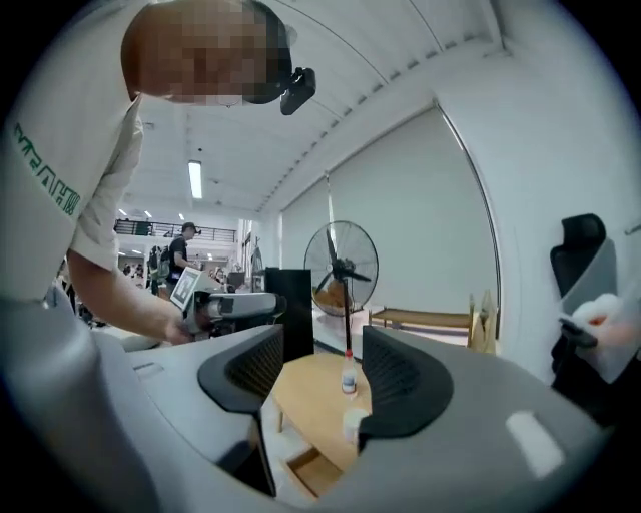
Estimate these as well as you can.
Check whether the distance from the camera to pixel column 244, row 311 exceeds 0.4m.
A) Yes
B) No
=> B)
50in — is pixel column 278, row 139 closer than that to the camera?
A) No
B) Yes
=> A)
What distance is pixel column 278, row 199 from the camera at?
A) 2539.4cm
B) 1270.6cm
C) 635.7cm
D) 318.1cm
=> D)
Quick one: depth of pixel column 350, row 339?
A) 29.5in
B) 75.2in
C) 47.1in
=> C)
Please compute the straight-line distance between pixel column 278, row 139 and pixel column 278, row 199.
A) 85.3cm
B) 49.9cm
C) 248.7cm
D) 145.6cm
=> D)
